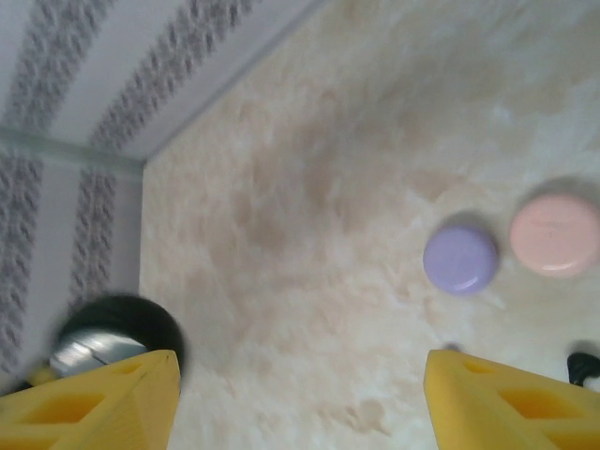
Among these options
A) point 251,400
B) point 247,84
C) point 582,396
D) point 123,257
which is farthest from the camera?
point 123,257

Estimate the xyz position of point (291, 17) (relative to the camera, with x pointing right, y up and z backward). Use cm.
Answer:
(-1.1, 26.6, -46.0)

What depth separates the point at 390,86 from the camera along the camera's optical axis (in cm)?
33.2

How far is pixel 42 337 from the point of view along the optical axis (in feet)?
2.086

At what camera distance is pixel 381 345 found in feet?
1.000

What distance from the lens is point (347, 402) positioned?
0.322 metres

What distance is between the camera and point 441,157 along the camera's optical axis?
0.943 feet

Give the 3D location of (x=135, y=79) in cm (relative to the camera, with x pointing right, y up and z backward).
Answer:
(-25.6, 23.3, -56.8)

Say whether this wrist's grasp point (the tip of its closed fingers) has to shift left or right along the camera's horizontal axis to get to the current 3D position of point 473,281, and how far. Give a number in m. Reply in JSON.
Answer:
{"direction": "right", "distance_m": 0.113}

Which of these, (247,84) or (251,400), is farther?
(247,84)

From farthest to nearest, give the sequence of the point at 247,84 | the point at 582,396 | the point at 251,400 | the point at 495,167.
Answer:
the point at 247,84 > the point at 251,400 > the point at 495,167 > the point at 582,396

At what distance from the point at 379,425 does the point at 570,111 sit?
0.865ft

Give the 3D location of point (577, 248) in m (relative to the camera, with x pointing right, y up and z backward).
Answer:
(0.153, -0.011, -0.201)

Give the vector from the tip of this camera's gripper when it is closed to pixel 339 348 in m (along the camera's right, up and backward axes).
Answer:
(0.035, -0.073, -0.242)

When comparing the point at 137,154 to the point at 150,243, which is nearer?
the point at 150,243

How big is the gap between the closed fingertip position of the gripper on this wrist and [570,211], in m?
0.193

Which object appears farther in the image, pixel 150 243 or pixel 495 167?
pixel 150 243

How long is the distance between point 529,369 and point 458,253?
0.082 m

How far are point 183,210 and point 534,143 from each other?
1.663 feet

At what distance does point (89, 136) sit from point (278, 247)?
528 millimetres

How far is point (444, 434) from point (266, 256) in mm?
355

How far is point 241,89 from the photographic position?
1.709 ft

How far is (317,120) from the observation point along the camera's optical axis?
15.64 inches

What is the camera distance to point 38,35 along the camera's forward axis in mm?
478

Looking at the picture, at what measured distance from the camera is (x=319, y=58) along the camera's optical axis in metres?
0.408

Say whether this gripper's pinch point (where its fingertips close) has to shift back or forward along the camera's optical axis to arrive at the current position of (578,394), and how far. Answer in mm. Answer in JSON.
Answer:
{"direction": "back", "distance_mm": 26}
